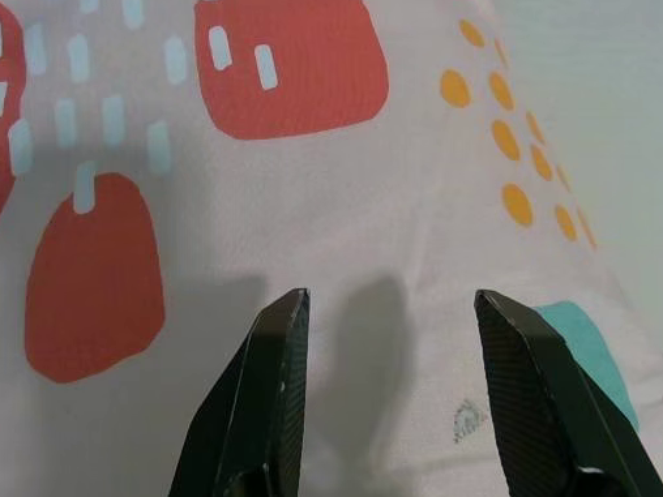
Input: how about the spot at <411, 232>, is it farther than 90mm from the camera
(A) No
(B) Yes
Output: (B)
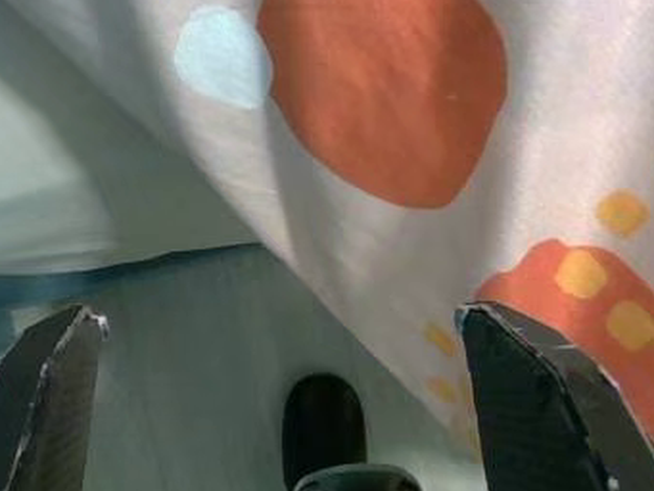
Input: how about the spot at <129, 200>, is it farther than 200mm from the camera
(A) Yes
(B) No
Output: (A)
